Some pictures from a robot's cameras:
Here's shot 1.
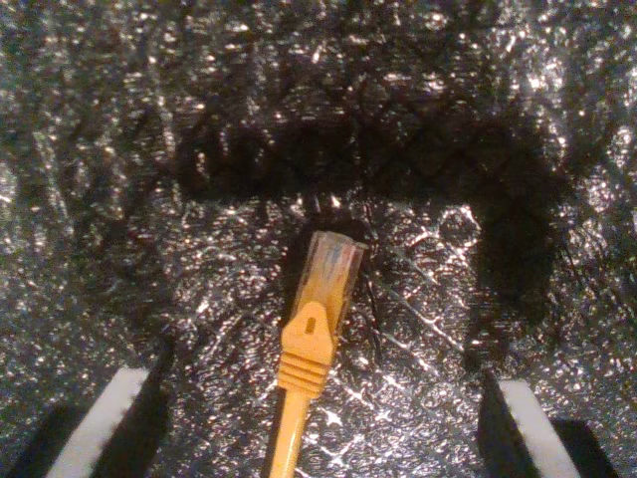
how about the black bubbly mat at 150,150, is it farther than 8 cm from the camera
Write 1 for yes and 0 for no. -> 1
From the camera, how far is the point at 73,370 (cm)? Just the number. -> 15.4
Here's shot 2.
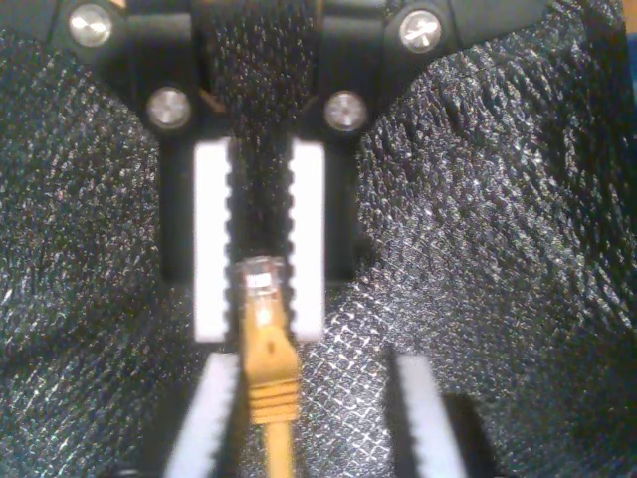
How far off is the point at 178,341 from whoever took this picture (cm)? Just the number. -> 42.8
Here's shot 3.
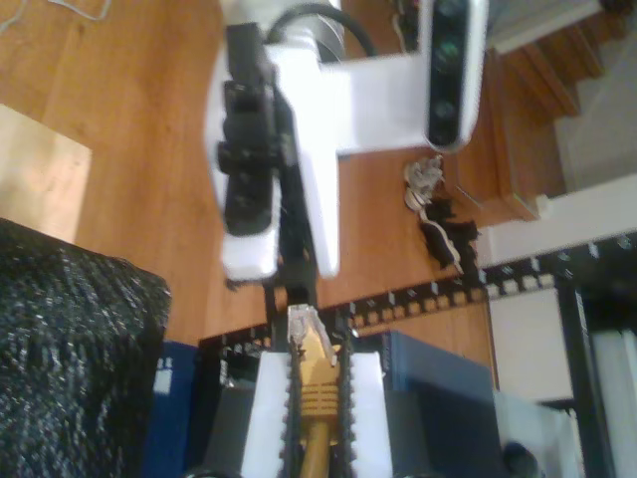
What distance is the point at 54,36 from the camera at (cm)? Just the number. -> 184.0
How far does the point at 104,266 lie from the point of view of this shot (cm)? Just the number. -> 58.4
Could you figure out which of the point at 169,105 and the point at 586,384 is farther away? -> point at 169,105
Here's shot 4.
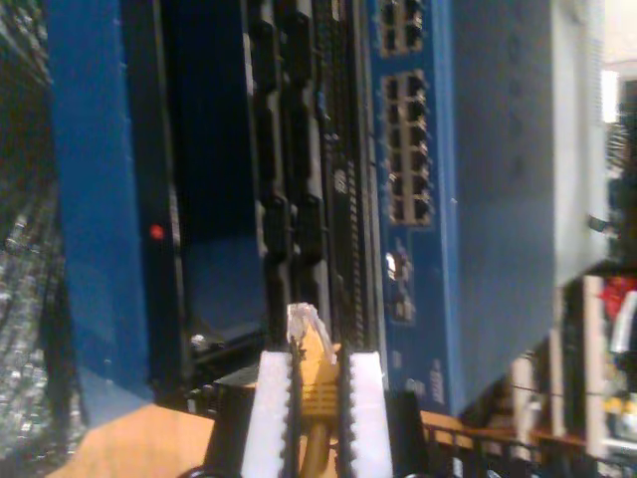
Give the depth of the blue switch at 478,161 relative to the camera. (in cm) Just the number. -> 37.9
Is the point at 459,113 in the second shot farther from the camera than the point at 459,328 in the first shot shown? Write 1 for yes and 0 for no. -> 1
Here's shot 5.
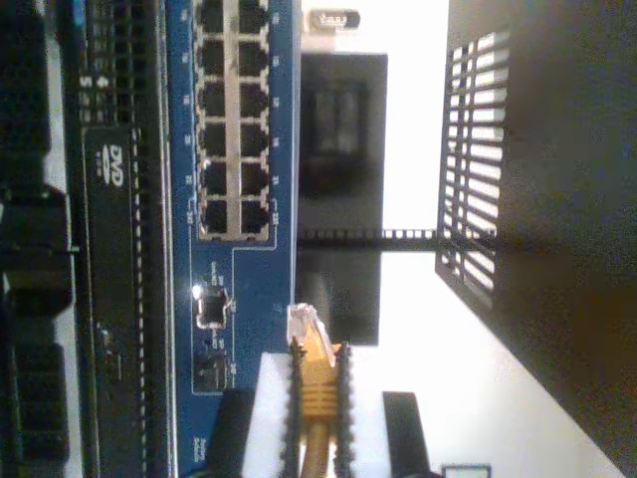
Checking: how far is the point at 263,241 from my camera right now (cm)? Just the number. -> 22.6
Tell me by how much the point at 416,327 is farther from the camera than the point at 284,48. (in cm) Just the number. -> 93.5
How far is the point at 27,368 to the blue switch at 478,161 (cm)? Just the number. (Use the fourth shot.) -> 31.3
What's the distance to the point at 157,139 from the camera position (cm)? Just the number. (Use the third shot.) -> 206.4
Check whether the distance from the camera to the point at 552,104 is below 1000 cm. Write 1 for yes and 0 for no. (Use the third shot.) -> 1
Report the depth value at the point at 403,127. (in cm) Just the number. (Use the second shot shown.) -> 43.1
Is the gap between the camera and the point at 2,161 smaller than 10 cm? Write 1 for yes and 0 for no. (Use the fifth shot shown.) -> 0
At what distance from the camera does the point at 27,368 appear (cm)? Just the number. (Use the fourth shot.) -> 38.7
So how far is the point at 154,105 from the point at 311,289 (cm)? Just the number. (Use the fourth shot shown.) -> 20.2
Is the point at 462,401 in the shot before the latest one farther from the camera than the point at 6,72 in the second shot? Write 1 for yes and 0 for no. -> 0
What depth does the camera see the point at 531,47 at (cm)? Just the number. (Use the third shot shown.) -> 471.0
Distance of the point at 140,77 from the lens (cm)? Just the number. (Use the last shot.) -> 20.3
